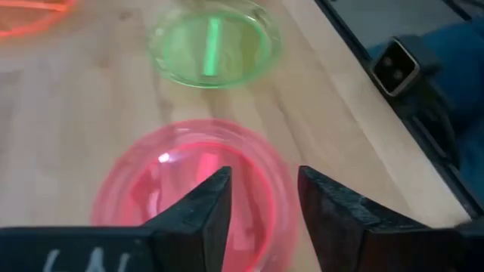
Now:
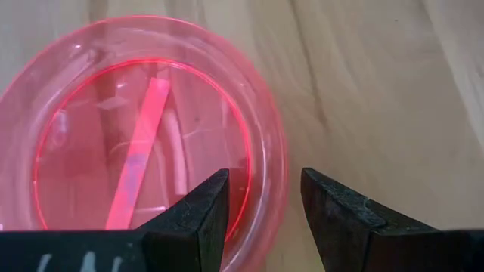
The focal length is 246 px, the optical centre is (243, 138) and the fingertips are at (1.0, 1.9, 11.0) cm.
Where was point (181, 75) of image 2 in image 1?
[223, 152]
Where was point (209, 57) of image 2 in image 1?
[239, 141]
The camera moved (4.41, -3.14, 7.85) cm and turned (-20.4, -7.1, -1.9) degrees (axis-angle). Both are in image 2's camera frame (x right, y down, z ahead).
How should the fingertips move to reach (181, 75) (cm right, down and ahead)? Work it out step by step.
In image 1: (223, 152)
Lens distortion: small
Corrected for the turn = (223, 152) rotated by (20.4, 7.1, 1.9) degrees = (255, 62)
Disparity in x = 255 − 181 = 74 px
Pixels from centre = 255 − 243 = 12 px
Depth = (focal length × move right − pixels from centre × move ahead) ÷ disparity = (246 × 4.41 − 12 × 7.85) ÷ 74 = (1084.86 − 94.2) ÷ 74 = 990.66 ÷ 74 = 13.4 cm
Right of the camera = (x − centre x) × depth ÷ focal length = (181 − 243) × 13.4 ÷ 246 = -3.4 cm
Down from the camera = (y − centre y) × depth ÷ focal length = (75 − 138) × 13.4 ÷ 246 = -3.4 cm
From the fingertips = (right, down, depth) − fingertips = (-3.4, -3.4, 13.4) − (1.0, 1.9, 11.0) = (-4.4, -5.3, 2.4) cm
Between the fingers? no
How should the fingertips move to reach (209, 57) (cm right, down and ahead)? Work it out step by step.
In image 1: (239, 141)
Lens distortion: small
Corrected for the turn = (239, 141) rotated by (20.4, 7.1, 1.9) degrees = (272, 50)
Disparity in x = 272 − 209 = 63 px
Pixels from centre = 272 − 243 = 29 px
Depth = (focal length × move right − pixels from centre × move ahead) ÷ disparity = (246 × 4.41 − 29 × 7.85) ÷ 63 = (1084.86 − 227.65) ÷ 63 = 857.21 ÷ 63 = 13.6 cm
Right of the camera = (x − centre x) × depth ÷ focal length = (209 − 243) × 13.6 ÷ 246 = -1.9 cm
Down from the camera = (y − centre y) × depth ÷ focal length = (57 − 138) × 13.6 ÷ 246 = -4.5 cm
From the fingertips = (right, down, depth) − fingertips = (-1.9, -4.5, 13.6) − (1.0, 1.9, 11.0) = (-2.9, -6.4, 2.6) cm
Between the fingers? no
